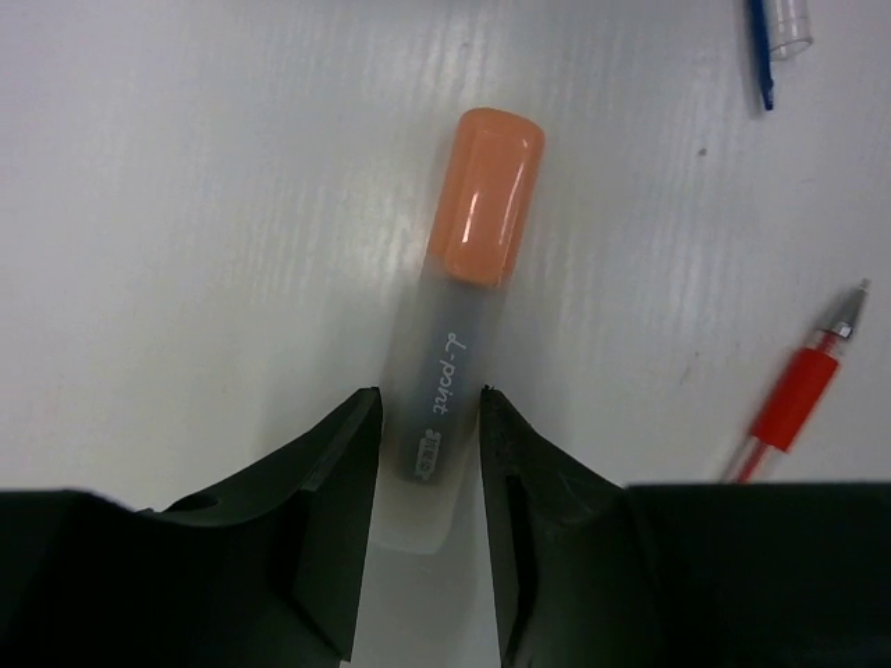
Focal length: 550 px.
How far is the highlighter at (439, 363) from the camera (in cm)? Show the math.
Actual size ≈ 12.1 cm
Endpoints: (395, 545), (501, 111)
Size in pixels = √((501 − 395)² + (545 − 111)²) = 447 px
Depth = focal length × actual size ÷ size in pixels = 550 × 12.1 ÷ 447 = 14.9 cm
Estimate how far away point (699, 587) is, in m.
0.031
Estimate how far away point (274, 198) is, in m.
0.149
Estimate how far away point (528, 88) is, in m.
0.150
